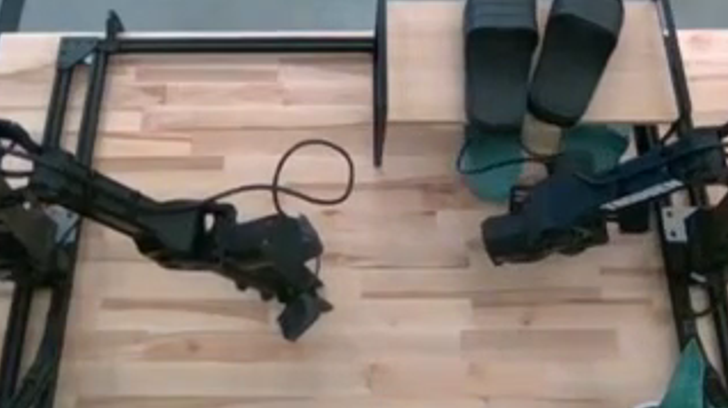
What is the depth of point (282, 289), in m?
0.940
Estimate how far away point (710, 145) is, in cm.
69.4
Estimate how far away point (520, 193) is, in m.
1.003
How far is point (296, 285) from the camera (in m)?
0.937
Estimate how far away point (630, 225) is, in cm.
95.6
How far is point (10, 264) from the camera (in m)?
0.903
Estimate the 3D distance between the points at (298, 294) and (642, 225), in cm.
45.4
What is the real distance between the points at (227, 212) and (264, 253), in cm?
7.7
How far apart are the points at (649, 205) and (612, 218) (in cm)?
5.2
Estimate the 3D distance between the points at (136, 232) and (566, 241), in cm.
47.9
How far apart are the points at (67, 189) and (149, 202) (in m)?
0.111
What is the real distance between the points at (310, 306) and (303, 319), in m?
0.018
